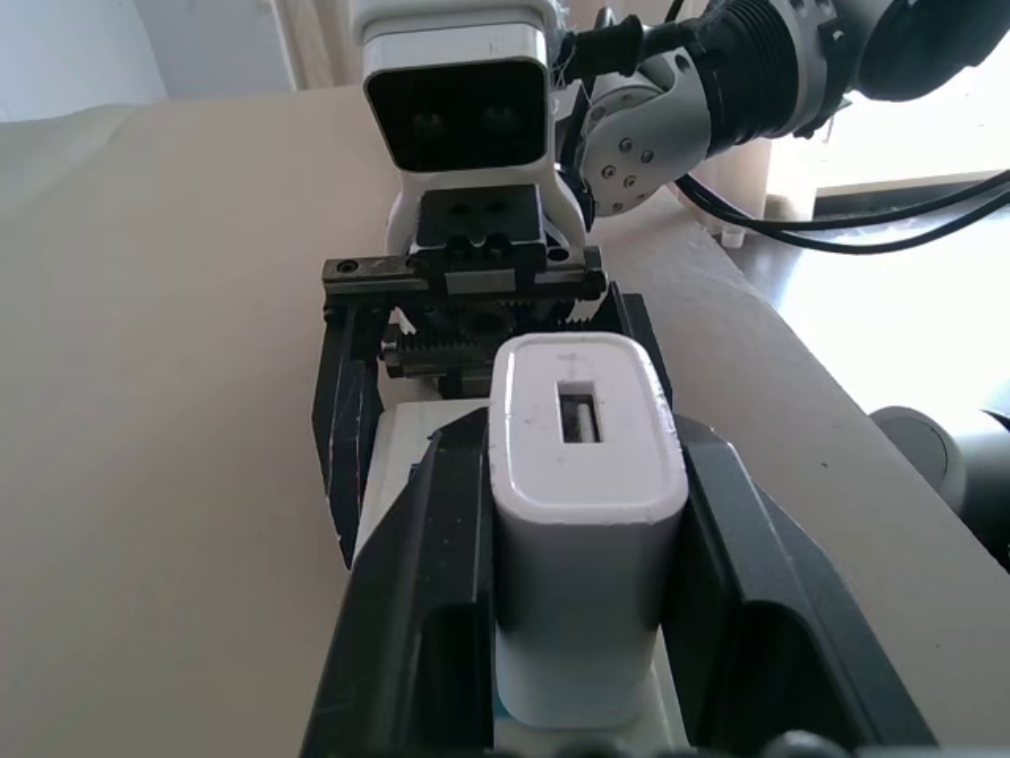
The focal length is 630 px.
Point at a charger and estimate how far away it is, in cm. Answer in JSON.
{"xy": [583, 476], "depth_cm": 7.1}
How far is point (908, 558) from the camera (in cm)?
15.6
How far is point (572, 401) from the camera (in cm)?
8.4
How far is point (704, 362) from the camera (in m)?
0.221
